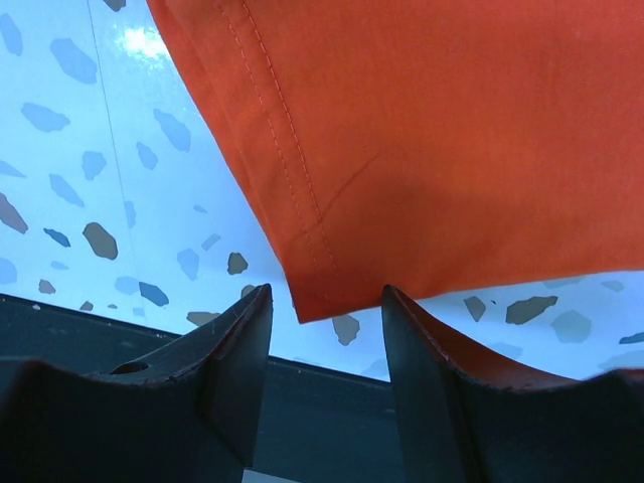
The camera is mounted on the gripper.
Point (153,355) and point (183,116): distance in centimetres? Number only.

8.1

Figure out the depth difference between point (87,211) and the closer point (326,189)
Use centimetres. Number only.

2.4

Between point (326,189) and point (176,310), how far is it in centimetres? Number only.

10.0

Quick one: point (176,310) or point (274,234), which is farther out from the camera?

point (176,310)

From this vantage point, how far off is point (183,116) in centimetres? Number only.

12.9

What's the camera depth reading for point (569,289) in centimetres? Number only.

14.4

Can you tell how far point (153,355) is from the camera in centimetres? Number only.

8.3

How far is point (87,211) away from point (569,289) in centimetres? Number only.

18.9

